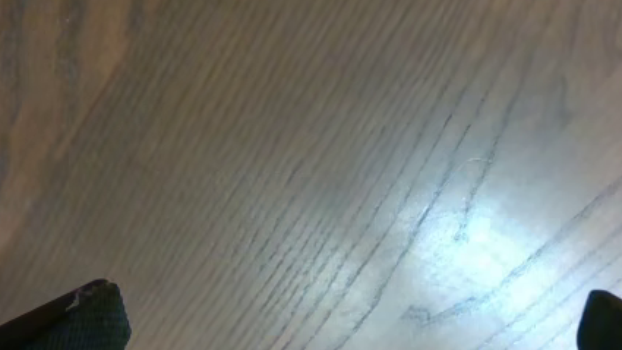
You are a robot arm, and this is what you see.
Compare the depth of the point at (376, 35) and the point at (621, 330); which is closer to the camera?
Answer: the point at (621, 330)
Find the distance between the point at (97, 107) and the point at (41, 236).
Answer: 68 mm
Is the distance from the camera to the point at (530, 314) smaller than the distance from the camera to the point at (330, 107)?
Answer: nope
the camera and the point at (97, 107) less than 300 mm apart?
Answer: yep
